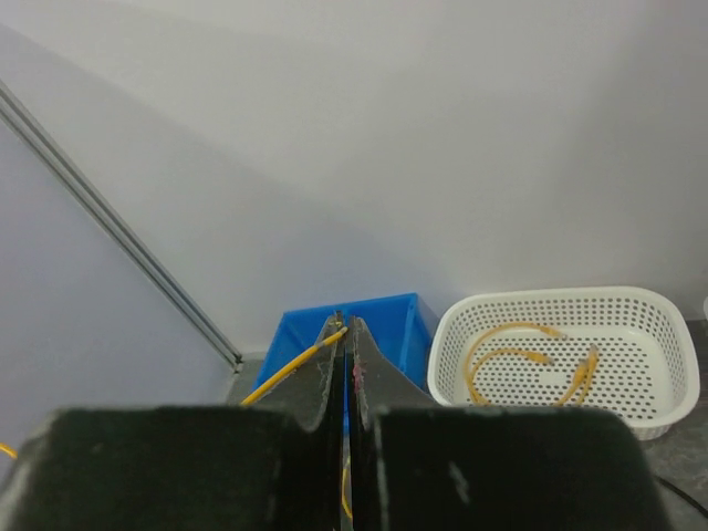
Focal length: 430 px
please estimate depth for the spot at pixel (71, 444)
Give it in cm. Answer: Its depth is about 3.3cm.
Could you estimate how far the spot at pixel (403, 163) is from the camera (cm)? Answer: 64.7cm or so.
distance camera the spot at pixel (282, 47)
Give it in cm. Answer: Depth: 57.0cm.
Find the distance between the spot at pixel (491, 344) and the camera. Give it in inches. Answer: I'd estimate 31.2in.
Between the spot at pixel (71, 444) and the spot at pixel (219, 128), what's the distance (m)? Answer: Straight line: 0.713m.
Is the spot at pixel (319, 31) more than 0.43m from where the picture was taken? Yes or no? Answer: yes
